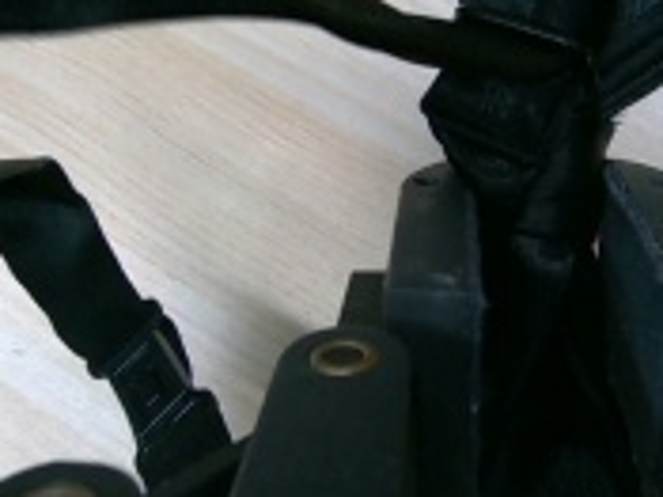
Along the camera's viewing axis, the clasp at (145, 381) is 14.4 cm out.
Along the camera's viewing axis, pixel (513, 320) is 9.5 cm out.
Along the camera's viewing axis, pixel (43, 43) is 19.7 cm out.
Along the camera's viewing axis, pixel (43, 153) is 19.3 cm out.
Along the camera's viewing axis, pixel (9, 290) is 19.2 cm out.
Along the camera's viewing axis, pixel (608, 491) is 9.1 cm out.
